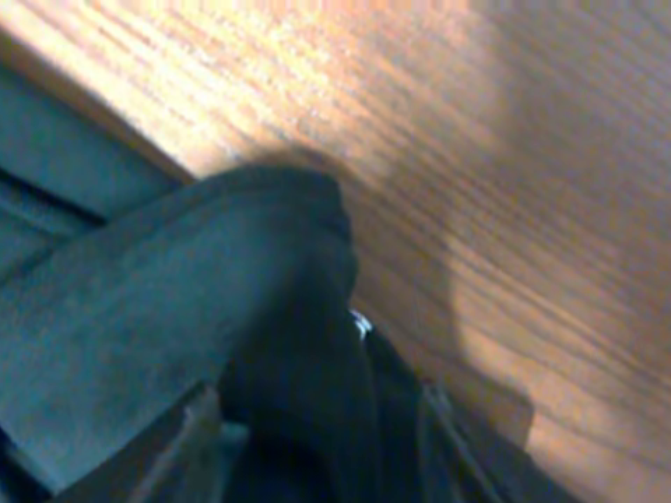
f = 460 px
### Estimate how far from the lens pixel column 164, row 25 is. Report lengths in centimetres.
15.3 centimetres.

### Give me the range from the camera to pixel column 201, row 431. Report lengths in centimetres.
8.0 centimetres.

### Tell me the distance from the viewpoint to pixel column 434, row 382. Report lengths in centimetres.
18.0 centimetres.

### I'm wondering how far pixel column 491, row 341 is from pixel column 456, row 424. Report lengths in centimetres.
11.5 centimetres.

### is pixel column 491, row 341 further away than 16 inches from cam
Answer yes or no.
No.

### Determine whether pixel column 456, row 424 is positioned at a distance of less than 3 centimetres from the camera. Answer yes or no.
No.

